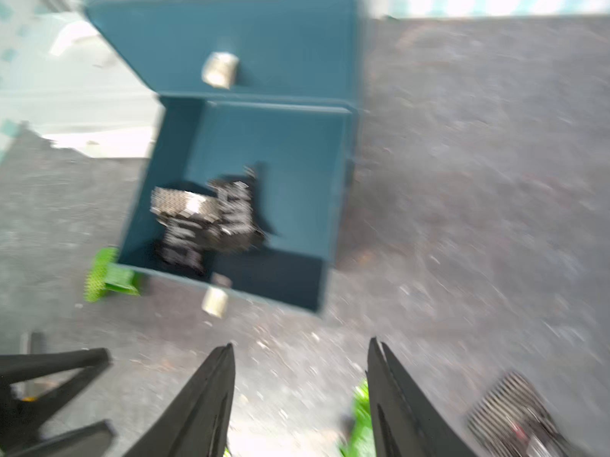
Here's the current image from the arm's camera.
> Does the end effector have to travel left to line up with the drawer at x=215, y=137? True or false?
true
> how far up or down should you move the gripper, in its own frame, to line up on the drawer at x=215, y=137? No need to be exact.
4 cm up
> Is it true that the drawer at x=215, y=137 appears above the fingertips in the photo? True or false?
true
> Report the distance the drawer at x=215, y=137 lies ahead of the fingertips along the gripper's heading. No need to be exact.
about 24 cm
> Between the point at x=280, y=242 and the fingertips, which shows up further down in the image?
the fingertips
